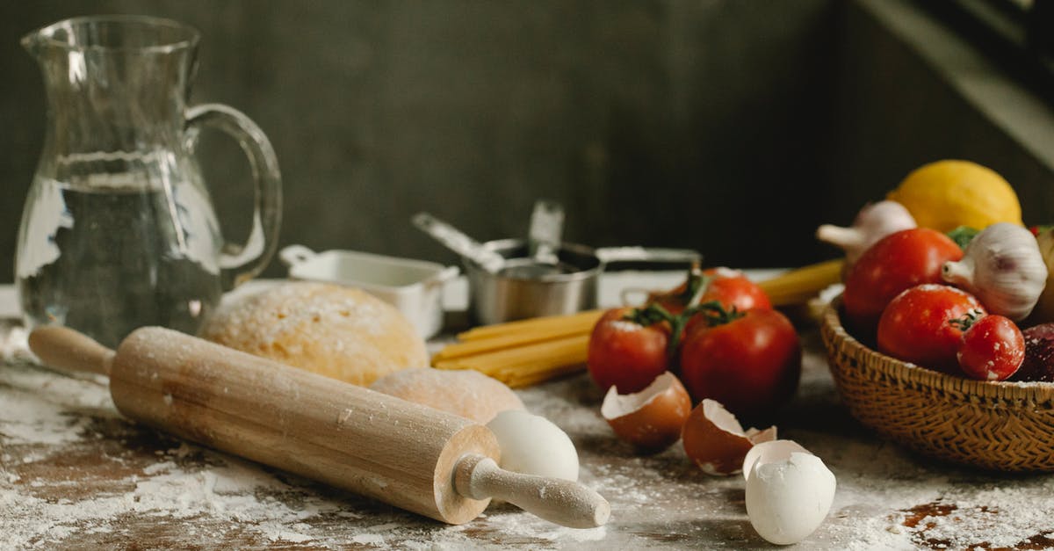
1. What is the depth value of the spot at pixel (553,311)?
46.9 inches.
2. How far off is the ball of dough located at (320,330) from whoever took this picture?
41.8 inches.
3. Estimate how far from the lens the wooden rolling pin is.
37.5 inches.
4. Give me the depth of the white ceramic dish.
48.5 inches.
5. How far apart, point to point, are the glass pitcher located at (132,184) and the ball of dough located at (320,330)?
6.0 inches.
